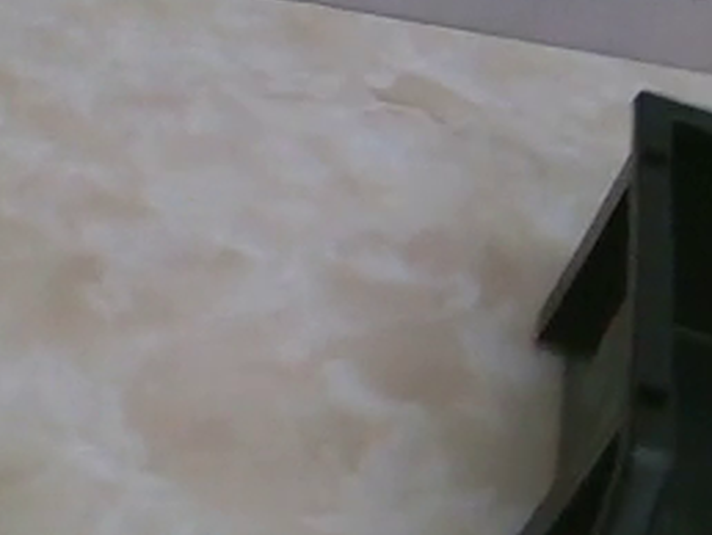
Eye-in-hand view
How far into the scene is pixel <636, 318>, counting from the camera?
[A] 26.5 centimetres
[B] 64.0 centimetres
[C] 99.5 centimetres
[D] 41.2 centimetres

[A]

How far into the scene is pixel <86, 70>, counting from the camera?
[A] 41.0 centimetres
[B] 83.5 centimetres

[A]

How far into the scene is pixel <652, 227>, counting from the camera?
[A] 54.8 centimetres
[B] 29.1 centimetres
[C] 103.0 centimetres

[B]

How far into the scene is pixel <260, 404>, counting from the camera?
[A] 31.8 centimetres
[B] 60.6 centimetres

[A]

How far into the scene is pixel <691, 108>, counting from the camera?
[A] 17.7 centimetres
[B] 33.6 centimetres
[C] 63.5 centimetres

[B]

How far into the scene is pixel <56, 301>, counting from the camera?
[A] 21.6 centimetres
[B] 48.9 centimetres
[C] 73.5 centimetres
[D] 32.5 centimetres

[D]

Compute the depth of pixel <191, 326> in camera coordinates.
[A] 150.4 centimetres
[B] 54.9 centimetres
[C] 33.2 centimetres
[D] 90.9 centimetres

[C]

